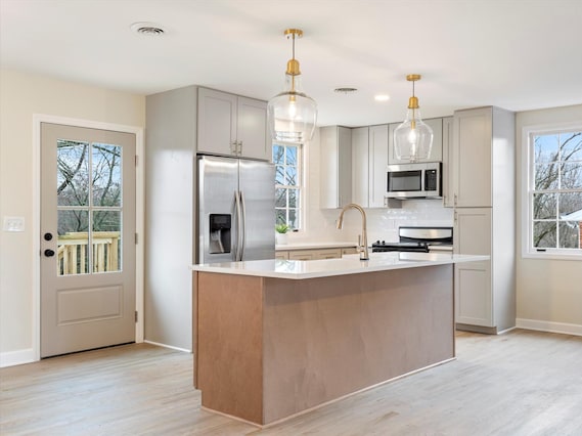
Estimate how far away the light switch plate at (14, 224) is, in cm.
454.3
